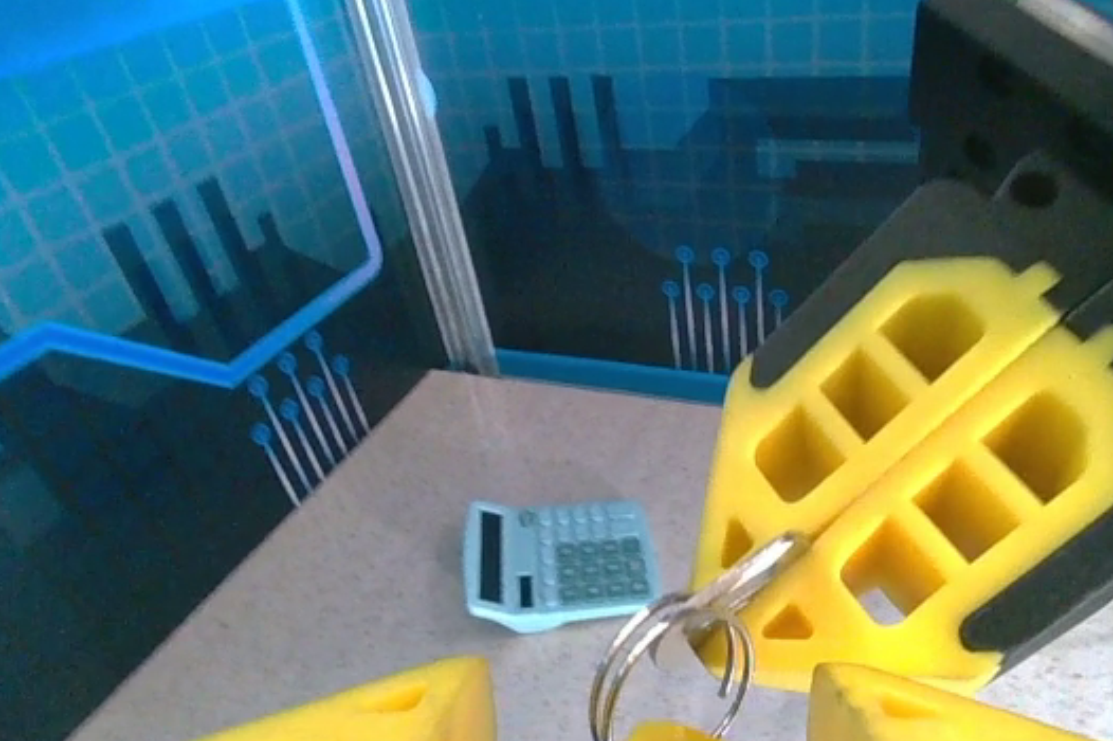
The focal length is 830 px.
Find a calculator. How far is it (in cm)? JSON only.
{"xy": [544, 568], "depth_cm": 62.9}
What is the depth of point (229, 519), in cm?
69.6
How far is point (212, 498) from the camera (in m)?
0.678
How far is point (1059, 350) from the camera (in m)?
0.098
